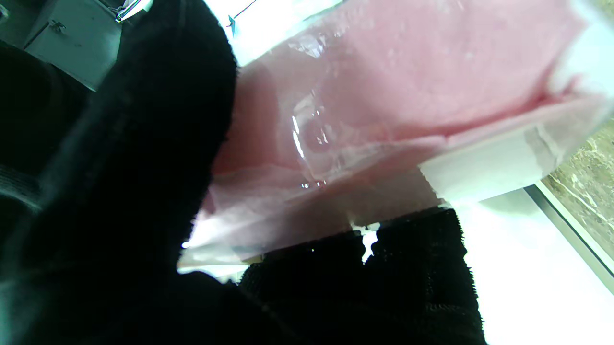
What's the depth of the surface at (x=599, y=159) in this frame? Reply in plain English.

26.1 centimeters.

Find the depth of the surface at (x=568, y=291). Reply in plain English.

Roughly 39.5 centimeters from the viewpoint.

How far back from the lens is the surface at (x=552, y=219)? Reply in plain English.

Close to 43.8 centimeters.

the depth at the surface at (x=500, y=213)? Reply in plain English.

Maybe 48.4 centimeters.

